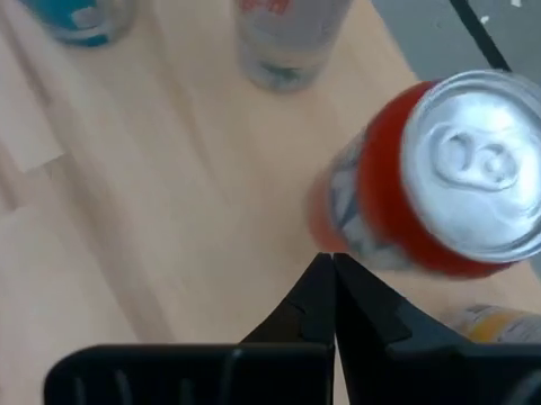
hey which is further back, pixel (x=472, y=28) or the red can at (x=451, y=186)
Answer:
Pixel (x=472, y=28).
How far away does pixel (x=284, y=244) sit from the point where this was shot? (Unit: cm) Write numbers in words.
Answer:
Twenty-one centimetres.
From where this photo was taken, how far away is pixel (x=196, y=150)? (Unit: cm) Write numbers in words.
Answer:
Twenty-one centimetres.
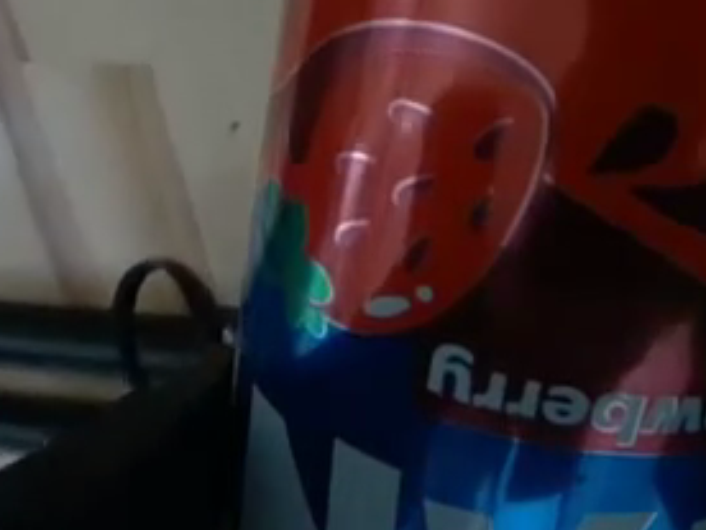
hey which is further back, pixel (x=185, y=321) or the red strawberry-print can at (x=620, y=213)
Answer:
Pixel (x=185, y=321).
How far away does pixel (x=384, y=323) sit from the point where this was shot? (Unit: cm) Write numbers in words.
Answer:
Seven centimetres.
From where this photo was taken, how far away is pixel (x=106, y=492)? (Unit: cm) Write numbers in words.
Answer:
Seven centimetres.
